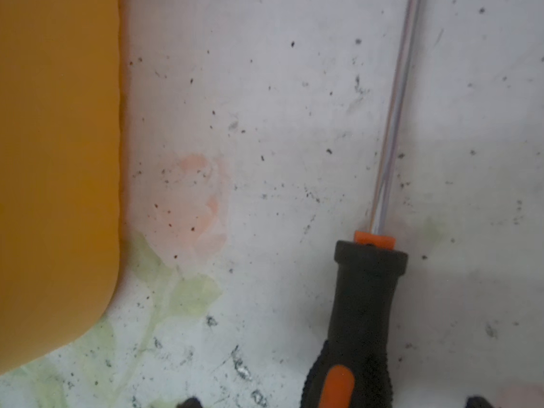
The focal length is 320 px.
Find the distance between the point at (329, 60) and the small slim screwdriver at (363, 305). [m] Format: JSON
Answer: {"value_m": 0.08}
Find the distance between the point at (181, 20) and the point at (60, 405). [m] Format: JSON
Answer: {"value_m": 0.18}
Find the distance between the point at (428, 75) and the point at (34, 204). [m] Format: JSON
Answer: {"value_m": 0.14}
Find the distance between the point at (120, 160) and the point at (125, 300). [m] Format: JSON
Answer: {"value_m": 0.06}
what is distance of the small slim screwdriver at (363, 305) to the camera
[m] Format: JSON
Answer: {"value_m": 0.10}
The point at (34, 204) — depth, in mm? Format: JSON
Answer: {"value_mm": 119}
